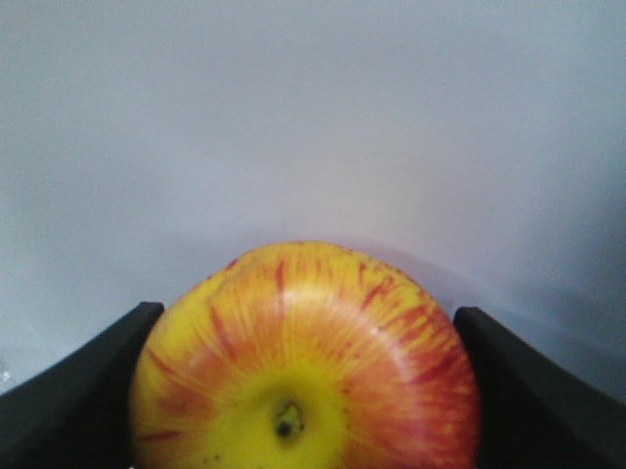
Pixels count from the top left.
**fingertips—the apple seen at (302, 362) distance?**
around 31 mm

